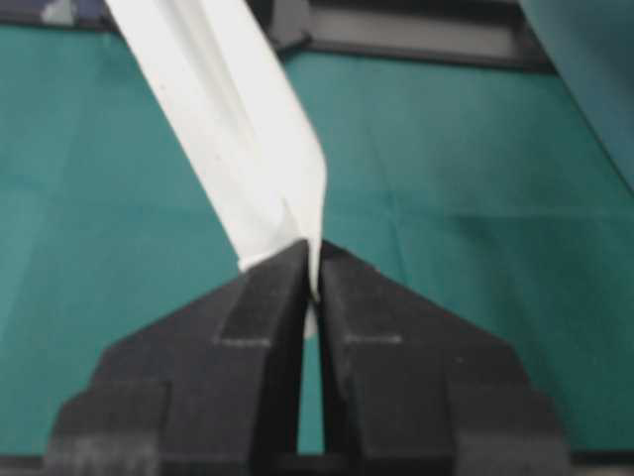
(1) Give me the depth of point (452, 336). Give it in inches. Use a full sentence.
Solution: Seen from the camera, point (452, 336) lies at a depth of 3.4 in.
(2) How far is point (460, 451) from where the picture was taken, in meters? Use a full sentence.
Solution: Point (460, 451) appears at a camera distance of 0.065 m.
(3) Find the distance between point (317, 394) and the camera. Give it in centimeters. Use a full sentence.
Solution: The distance between the lens and point (317, 394) is 35.6 cm.
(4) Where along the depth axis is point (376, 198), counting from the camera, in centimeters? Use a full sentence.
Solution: The z-distance from the camera to point (376, 198) is 47.0 cm.
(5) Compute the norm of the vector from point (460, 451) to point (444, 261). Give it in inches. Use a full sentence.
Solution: From point (460, 451) to point (444, 261) it is 14.7 in.
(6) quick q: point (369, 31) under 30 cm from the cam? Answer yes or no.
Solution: No
